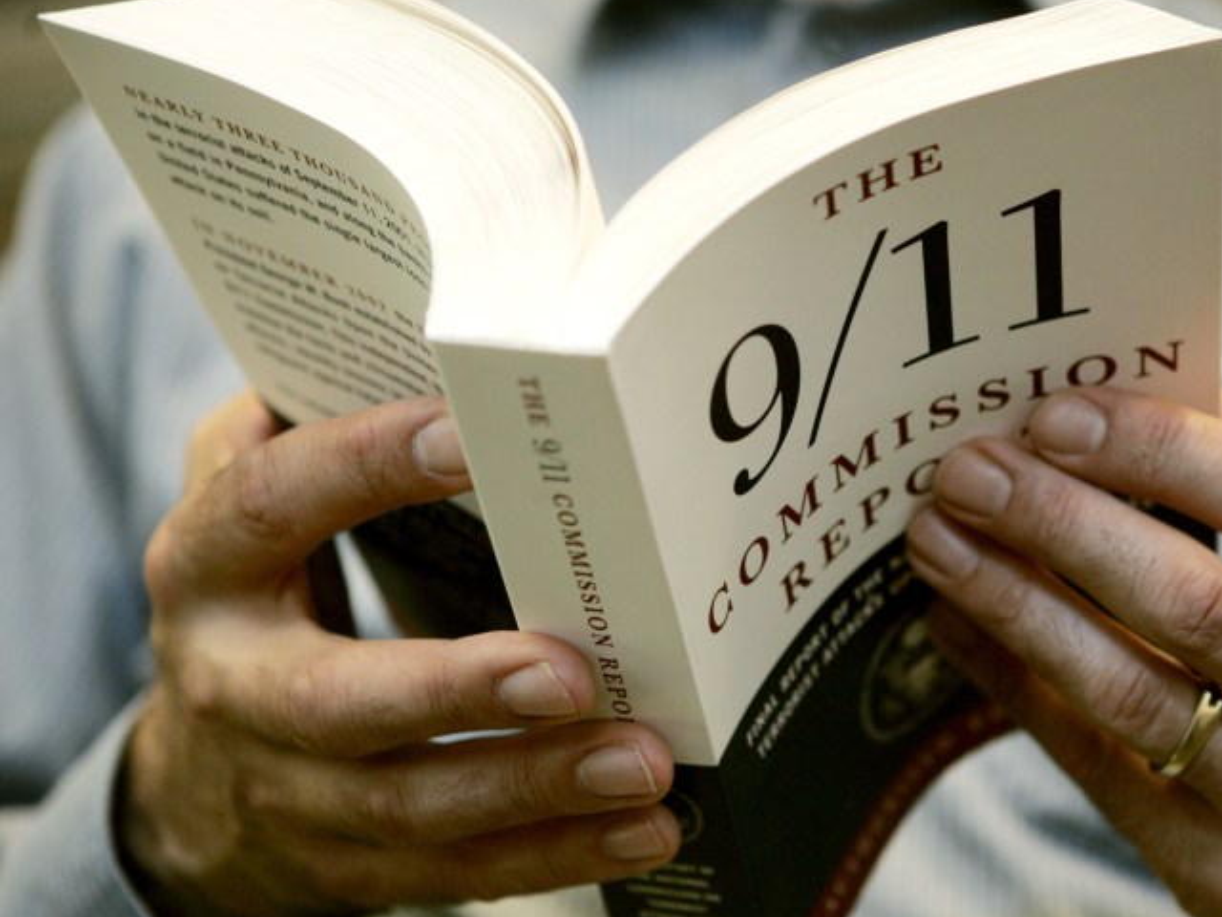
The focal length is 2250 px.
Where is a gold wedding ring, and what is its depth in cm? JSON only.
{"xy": [1194, 734], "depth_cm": 39.0}
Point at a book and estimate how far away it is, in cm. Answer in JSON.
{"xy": [694, 365], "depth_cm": 33.2}
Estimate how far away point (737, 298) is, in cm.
33.8
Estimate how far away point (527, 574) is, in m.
0.339
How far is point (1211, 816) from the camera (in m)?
0.408
